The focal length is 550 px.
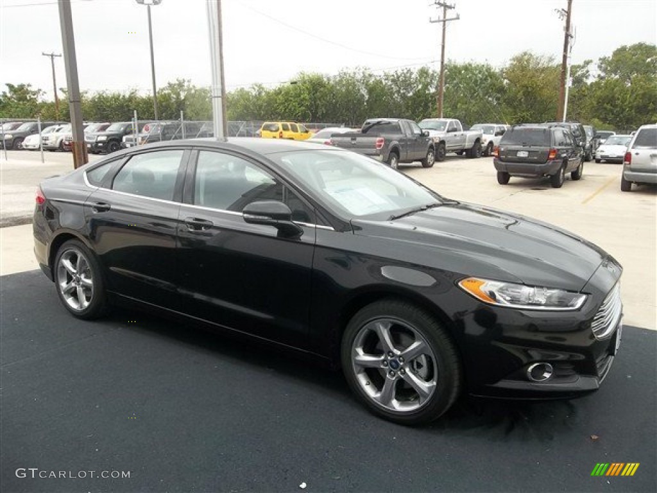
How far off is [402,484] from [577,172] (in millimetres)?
17544

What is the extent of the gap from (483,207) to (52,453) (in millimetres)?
3274

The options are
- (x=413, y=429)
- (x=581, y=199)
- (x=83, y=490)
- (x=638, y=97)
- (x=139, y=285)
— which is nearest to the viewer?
(x=83, y=490)

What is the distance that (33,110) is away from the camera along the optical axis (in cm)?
6306

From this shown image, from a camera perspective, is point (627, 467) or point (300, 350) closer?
point (627, 467)

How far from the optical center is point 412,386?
2.98 meters

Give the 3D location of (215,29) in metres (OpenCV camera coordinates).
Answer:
(-2.79, -5.36, 13.52)

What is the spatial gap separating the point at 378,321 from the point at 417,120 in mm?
50552

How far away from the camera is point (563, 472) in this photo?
8.71ft

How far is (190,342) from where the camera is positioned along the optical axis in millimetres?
4176

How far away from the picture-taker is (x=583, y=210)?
37.8 feet

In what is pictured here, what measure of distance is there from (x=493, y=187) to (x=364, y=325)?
13694 mm

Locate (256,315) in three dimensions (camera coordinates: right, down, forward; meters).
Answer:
(-0.46, 0.44, 3.46)

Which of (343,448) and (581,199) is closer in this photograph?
(343,448)

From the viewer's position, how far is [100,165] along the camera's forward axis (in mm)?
4586

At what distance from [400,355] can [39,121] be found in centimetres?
2422

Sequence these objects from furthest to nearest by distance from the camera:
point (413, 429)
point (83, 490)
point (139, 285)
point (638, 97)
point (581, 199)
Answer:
point (638, 97) → point (581, 199) → point (139, 285) → point (413, 429) → point (83, 490)

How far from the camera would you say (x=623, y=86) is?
165 ft

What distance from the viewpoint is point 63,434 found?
9.69 ft

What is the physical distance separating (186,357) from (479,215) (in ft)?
7.55

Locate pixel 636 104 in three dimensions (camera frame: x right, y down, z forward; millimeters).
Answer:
(27592, -12746, 48969)

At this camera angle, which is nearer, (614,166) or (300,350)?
(300,350)

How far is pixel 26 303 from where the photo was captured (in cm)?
504
